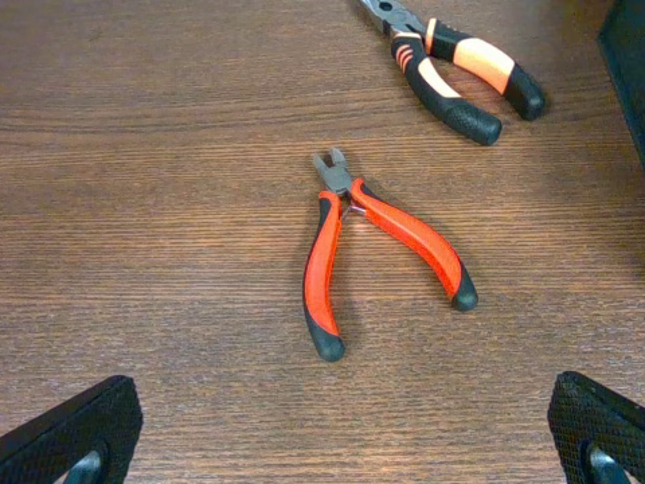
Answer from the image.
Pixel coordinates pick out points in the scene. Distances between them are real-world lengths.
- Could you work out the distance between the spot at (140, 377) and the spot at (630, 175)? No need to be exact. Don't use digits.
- Two hundred fifty-four millimetres
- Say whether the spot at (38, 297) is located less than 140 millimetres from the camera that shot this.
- No
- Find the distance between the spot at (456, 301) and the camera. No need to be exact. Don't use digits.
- One hundred eighty-three millimetres
